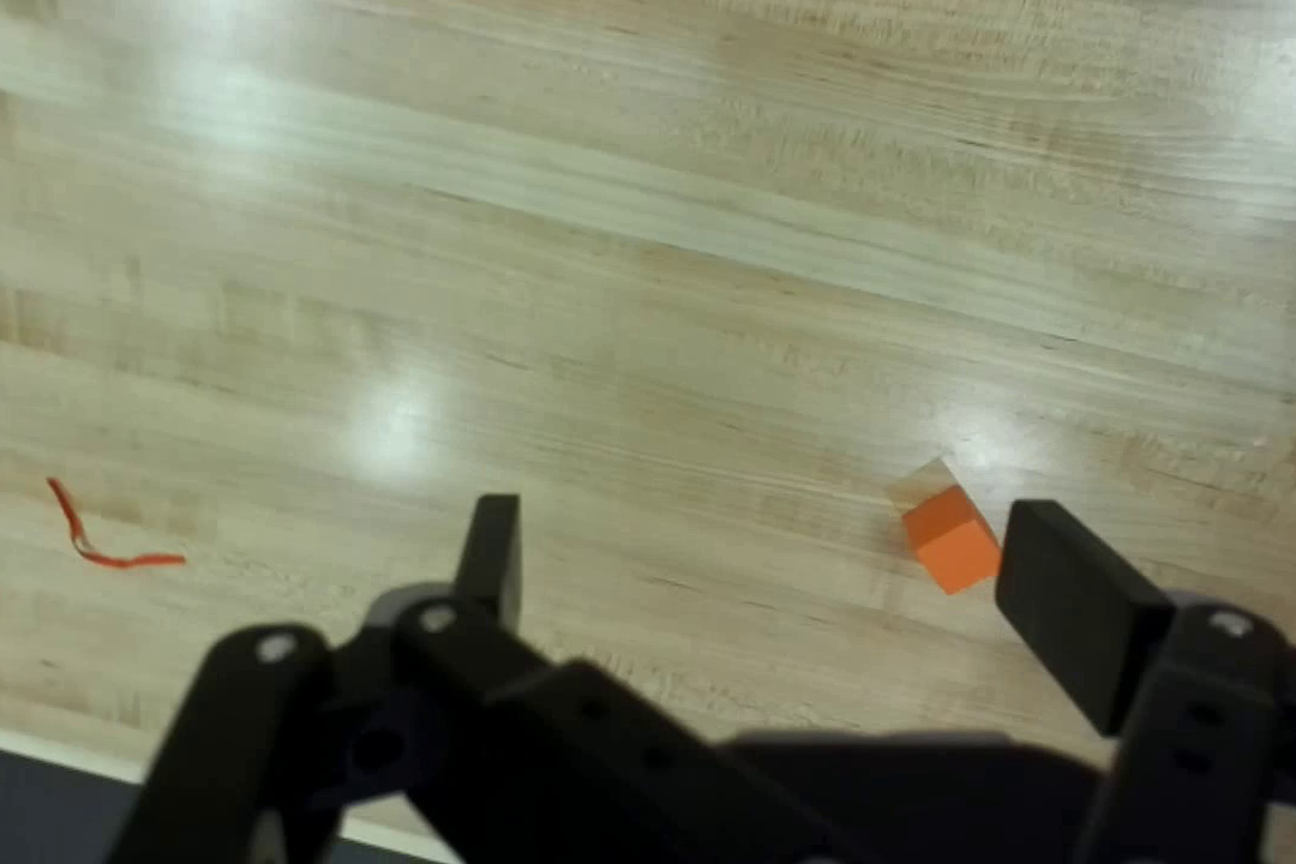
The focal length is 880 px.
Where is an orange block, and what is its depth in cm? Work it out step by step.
Location: (955, 547)
Edge pixels: (928, 499), (975, 581)
Span in pixels = sqrt((975 - 928)**2 + (581 - 499)**2) = 95 px
Actual span ~ 3.5 cm
Depth = focal length * actual span / span in pixels = 880 * 3.5 / 95 = 32.4 cm
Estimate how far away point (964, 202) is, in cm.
30.2
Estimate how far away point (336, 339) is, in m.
0.353
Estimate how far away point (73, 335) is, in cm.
36.7
